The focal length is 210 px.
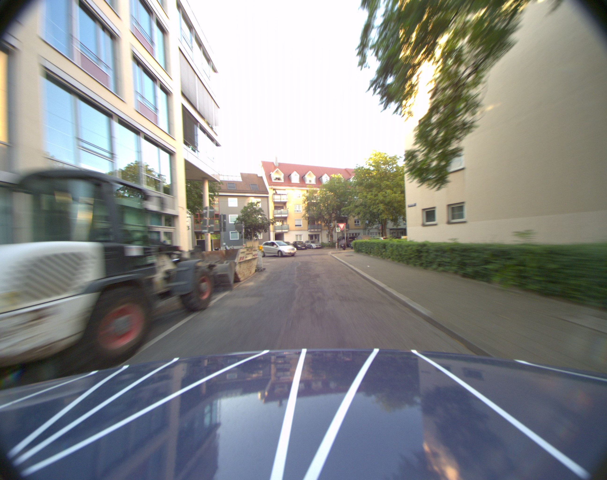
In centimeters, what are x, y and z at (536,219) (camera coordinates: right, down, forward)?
(927, -90, 853)

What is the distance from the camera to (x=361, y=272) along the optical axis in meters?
10.1

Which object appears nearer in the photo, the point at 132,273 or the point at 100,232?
the point at 100,232

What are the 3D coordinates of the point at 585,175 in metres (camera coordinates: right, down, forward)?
(9.68, -2.32, 7.36)

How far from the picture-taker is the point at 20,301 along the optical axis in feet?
6.67

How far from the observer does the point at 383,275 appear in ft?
29.4

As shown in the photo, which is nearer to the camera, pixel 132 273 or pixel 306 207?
pixel 132 273

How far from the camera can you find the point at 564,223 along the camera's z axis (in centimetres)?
785

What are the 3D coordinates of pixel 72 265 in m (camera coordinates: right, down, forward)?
(-2.72, 0.27, 2.50)

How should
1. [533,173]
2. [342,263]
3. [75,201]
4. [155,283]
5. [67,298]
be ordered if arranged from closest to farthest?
[67,298] < [75,201] < [155,283] < [533,173] < [342,263]

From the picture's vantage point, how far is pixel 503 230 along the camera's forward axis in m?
9.54

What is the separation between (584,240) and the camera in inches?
292

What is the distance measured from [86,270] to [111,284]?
1.28 feet

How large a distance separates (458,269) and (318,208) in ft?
93.1

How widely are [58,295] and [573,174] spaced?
44.8ft

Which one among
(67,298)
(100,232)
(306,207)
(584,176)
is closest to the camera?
(67,298)

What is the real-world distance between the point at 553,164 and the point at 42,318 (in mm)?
13892

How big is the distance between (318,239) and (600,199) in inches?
1501

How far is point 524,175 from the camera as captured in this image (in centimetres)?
878

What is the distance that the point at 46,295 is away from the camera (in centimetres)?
220

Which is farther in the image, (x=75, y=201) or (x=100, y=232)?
(x=75, y=201)

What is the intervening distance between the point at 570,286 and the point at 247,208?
32.7m

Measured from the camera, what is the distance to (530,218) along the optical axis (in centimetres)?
870
